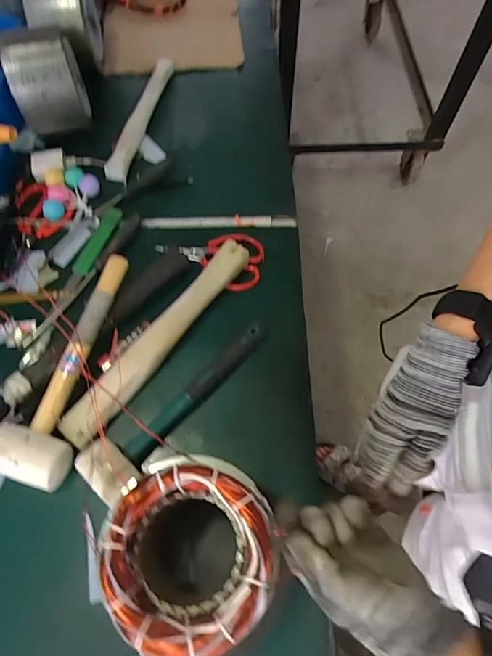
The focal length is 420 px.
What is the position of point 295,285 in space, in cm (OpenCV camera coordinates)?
(7.4, -6.3, 62.1)

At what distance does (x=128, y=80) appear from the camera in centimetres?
78.4

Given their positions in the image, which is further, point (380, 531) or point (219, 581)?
point (219, 581)

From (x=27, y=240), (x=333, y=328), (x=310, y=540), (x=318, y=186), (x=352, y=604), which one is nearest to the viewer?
(x=352, y=604)

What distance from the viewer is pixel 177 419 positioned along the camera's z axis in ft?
1.690

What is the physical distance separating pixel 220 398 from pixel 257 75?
0.652 meters

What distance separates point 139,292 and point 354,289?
1.023 m

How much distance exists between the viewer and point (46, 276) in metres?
0.614

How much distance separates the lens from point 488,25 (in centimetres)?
112.4

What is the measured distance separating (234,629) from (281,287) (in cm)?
42.3

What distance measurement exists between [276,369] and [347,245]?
1035mm

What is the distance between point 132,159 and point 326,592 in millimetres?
658

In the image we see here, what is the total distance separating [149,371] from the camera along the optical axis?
1.803 feet

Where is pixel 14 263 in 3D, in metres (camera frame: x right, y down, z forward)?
(-0.346, -0.096, 0.620)

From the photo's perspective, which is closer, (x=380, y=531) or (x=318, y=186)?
(x=380, y=531)

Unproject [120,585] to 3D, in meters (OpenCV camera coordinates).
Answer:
(-0.094, 0.193, 0.312)

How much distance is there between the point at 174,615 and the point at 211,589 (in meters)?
0.140

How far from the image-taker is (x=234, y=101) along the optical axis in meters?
0.823

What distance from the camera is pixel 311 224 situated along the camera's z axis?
62.52 inches

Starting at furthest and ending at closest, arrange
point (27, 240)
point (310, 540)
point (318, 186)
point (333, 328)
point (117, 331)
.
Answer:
1. point (318, 186)
2. point (333, 328)
3. point (27, 240)
4. point (117, 331)
5. point (310, 540)

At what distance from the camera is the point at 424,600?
0.288 meters

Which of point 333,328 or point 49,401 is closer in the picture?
point 49,401

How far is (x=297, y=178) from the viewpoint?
1.603 meters
